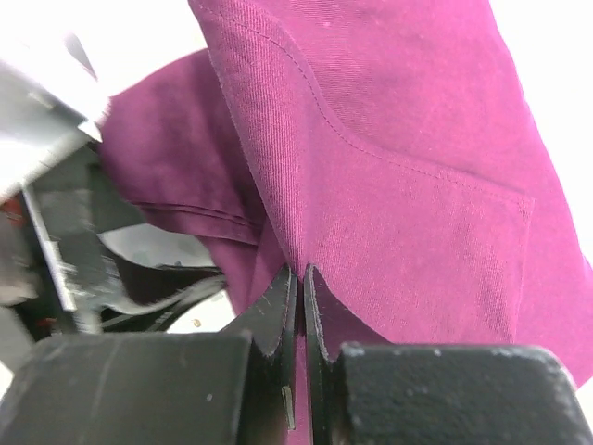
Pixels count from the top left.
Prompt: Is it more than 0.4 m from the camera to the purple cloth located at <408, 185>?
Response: no

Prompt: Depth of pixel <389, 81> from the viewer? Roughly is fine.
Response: 0.18 m

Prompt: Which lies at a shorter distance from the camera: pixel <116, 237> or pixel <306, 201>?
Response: pixel <306, 201>

